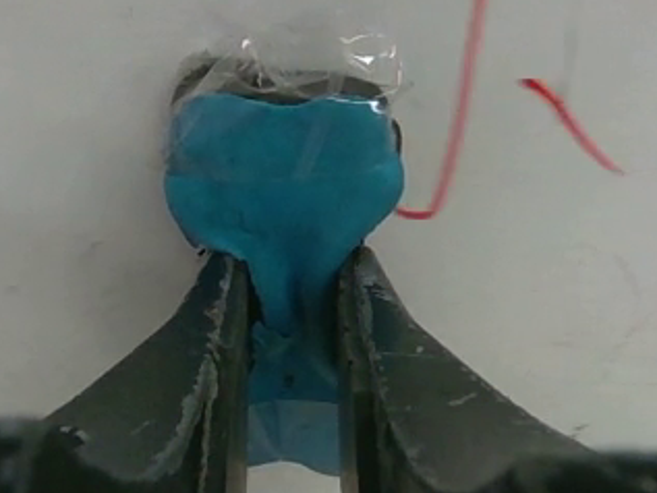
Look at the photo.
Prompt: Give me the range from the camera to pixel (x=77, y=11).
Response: 15.0 cm.

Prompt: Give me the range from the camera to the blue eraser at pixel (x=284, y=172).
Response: 12.7 cm.

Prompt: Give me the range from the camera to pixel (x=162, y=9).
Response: 15.2 cm.

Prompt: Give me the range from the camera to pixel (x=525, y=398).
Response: 20.7 cm.

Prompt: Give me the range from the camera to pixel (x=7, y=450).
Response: 4.2 cm.

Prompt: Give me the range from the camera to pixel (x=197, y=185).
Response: 12.9 cm.

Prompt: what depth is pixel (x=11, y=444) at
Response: 4.3 cm.

